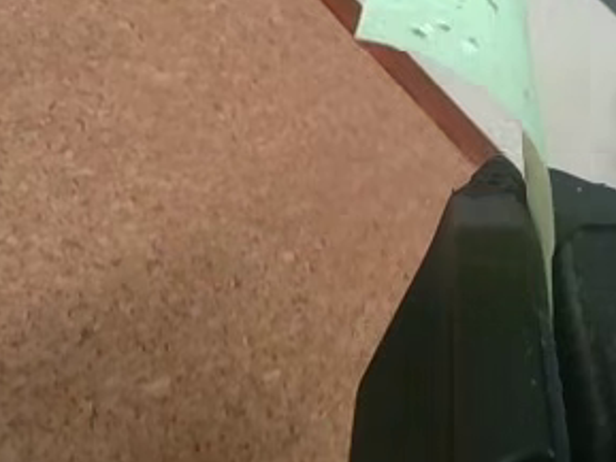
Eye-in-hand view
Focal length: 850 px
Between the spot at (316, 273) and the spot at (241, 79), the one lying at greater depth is the spot at (241, 79).
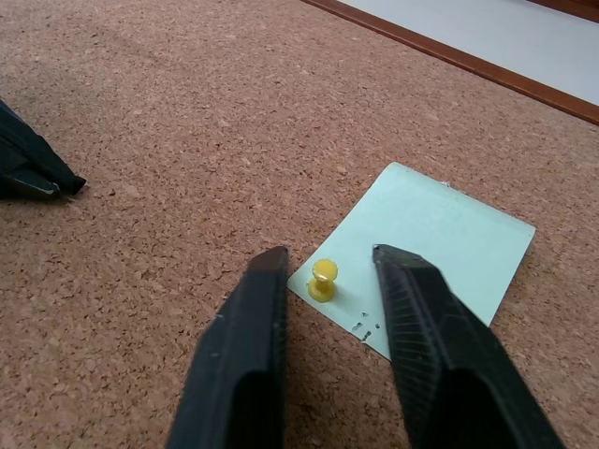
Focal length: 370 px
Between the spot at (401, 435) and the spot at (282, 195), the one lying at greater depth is the spot at (282, 195).
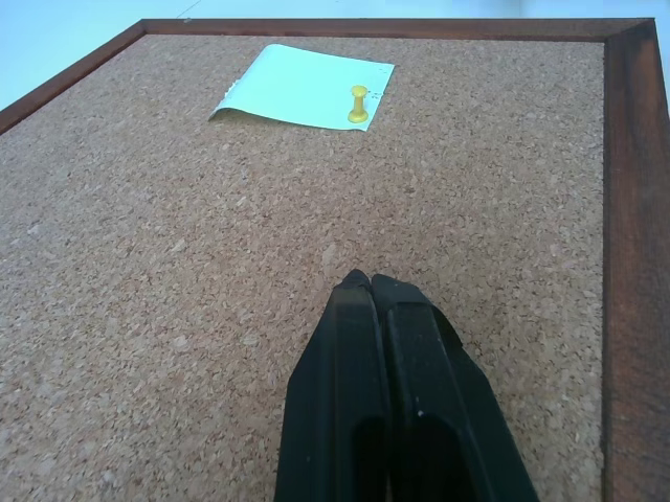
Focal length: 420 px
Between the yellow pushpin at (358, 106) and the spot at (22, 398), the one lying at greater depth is the yellow pushpin at (358, 106).
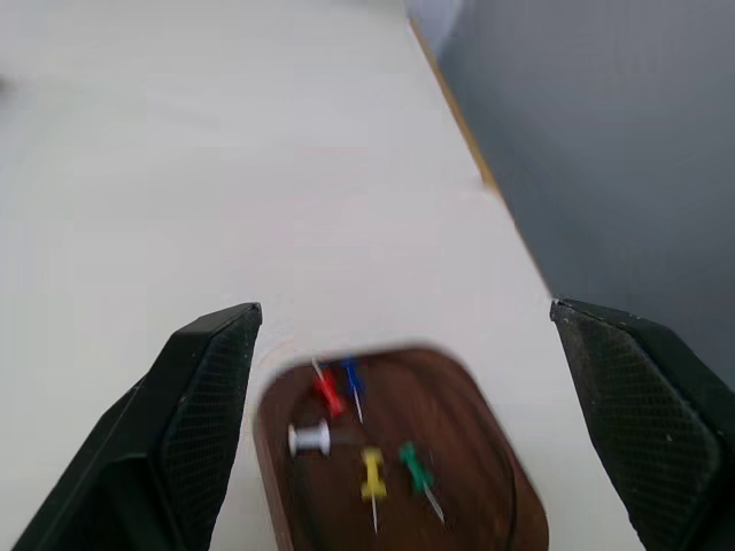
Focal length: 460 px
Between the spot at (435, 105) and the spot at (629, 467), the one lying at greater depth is the spot at (435, 105).
